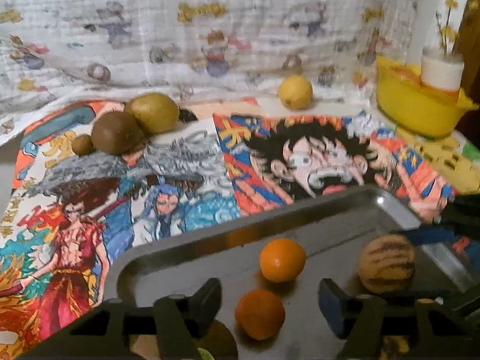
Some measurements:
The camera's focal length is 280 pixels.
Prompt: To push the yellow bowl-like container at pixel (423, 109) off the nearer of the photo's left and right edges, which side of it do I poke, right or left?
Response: left

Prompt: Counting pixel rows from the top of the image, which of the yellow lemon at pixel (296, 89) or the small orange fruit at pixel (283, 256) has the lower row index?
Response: the yellow lemon

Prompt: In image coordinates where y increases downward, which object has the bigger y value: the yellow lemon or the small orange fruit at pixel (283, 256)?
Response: the small orange fruit

